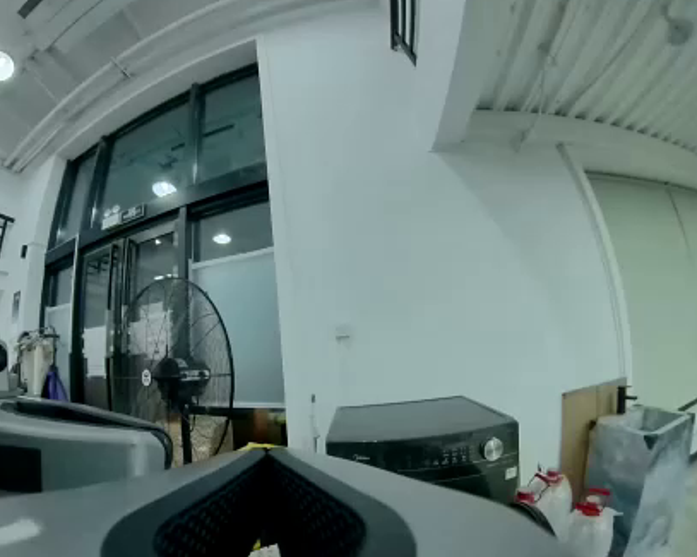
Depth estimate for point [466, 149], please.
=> about 1.777 m
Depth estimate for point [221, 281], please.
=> about 1.938 m
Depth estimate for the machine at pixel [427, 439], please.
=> about 0.657 m
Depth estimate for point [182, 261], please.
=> about 1.922 m
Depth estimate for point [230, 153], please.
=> about 2.376 m
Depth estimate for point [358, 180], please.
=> about 1.738 m
